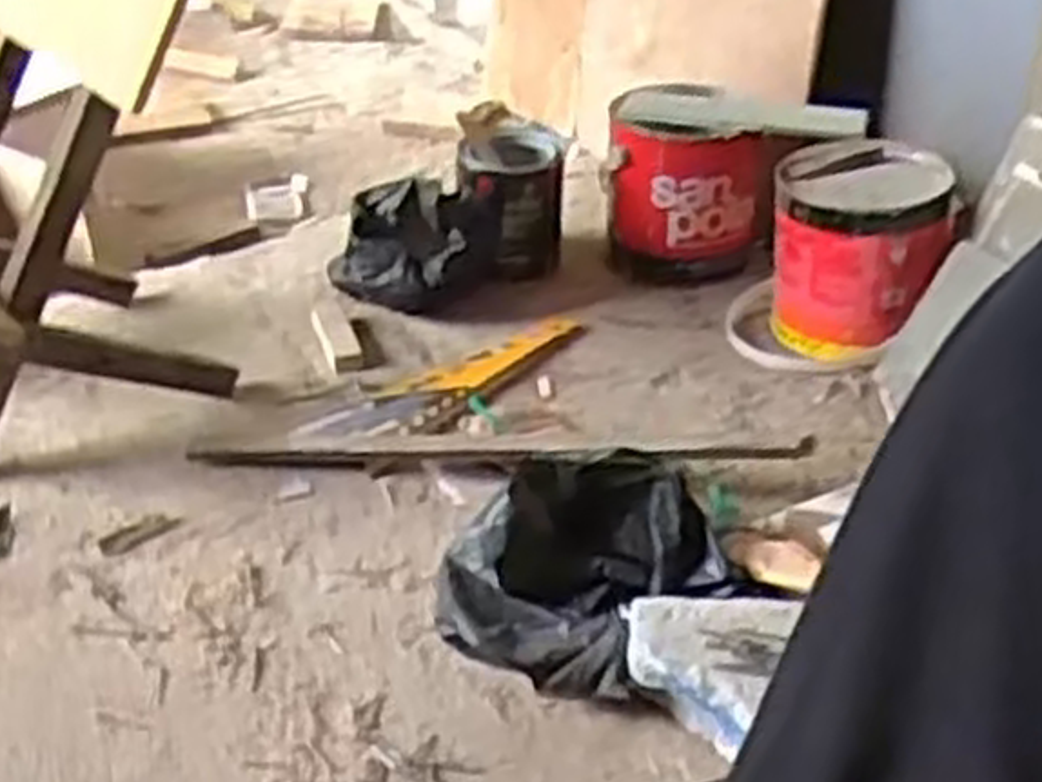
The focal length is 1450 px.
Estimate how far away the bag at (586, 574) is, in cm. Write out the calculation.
Edges: (433, 588), (747, 588)
True size ≈ 21.4 cm
Apparent size = 747 − 433 = 314 px
Depth = focal length × true size / apparent size = 1450 × 21.4 / 314 = 98.8 cm
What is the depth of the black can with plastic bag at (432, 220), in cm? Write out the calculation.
Edges: (329, 264), (564, 182)
True size ≈ 24.4 cm
Apparent size = √((564 − 329)² + (264 − 182)²) = 249 px
Depth = focal length × true size / apparent size = 1450 × 24.4 / 249 = 142.1 cm
